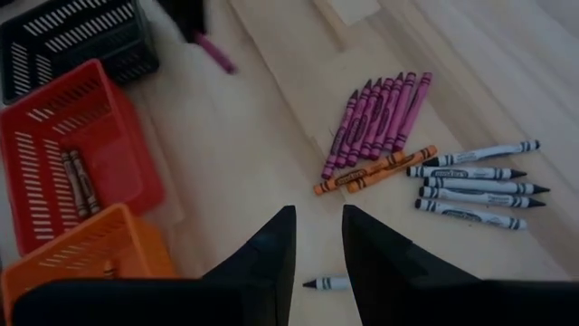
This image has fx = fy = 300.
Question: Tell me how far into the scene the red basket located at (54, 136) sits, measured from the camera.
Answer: around 12.2 inches

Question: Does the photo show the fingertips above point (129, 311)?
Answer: yes

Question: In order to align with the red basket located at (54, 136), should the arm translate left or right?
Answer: left

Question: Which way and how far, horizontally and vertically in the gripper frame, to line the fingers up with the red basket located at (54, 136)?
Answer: left by 10.3 inches, down by 1.0 inches

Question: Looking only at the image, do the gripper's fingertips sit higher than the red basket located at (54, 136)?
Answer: no

